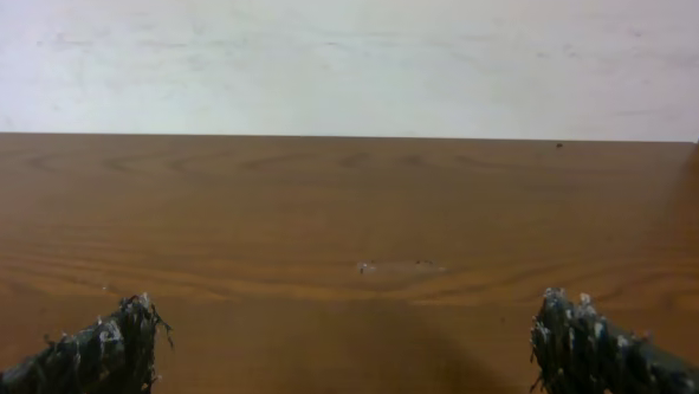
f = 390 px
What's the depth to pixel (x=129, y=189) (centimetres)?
46.8cm
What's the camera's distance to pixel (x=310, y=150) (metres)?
0.573m
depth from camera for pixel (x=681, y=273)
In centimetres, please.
36.7cm
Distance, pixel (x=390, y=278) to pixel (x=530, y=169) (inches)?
12.1in
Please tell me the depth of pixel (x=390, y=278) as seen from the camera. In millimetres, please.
350mm
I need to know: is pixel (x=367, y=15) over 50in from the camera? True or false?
false
